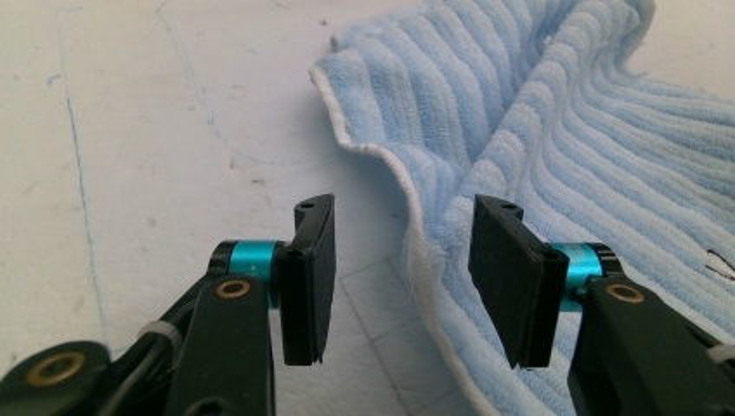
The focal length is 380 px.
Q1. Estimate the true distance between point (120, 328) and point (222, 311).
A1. approx. 75 mm

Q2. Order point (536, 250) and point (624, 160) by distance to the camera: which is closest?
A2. point (536, 250)

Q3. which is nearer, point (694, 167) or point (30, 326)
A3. point (30, 326)

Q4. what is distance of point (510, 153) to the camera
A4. approx. 170 mm

